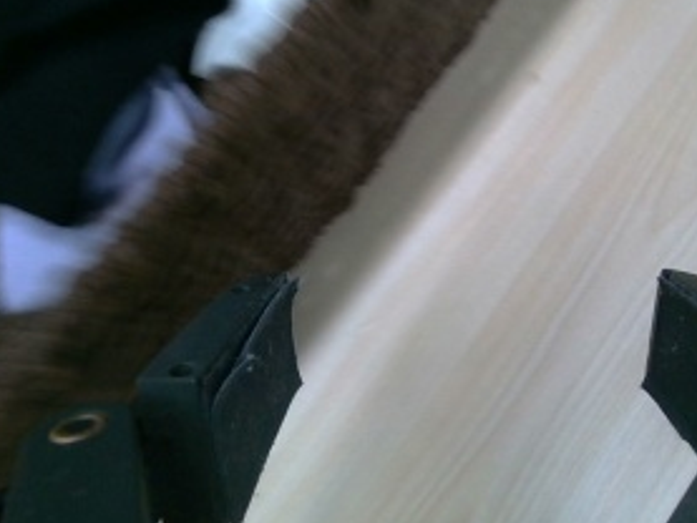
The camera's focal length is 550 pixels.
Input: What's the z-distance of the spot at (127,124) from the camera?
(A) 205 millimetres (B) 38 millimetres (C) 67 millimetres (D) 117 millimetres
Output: A
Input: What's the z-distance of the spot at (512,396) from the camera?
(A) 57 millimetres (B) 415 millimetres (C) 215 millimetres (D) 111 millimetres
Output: C
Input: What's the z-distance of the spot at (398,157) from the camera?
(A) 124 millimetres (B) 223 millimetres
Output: B
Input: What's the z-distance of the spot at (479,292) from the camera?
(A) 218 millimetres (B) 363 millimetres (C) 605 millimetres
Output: A
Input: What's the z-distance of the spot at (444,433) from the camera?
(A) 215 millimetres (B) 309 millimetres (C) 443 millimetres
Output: A
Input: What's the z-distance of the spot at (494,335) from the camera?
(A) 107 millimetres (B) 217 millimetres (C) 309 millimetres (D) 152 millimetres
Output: B
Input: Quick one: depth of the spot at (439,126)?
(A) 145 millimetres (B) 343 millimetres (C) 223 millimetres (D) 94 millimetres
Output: C
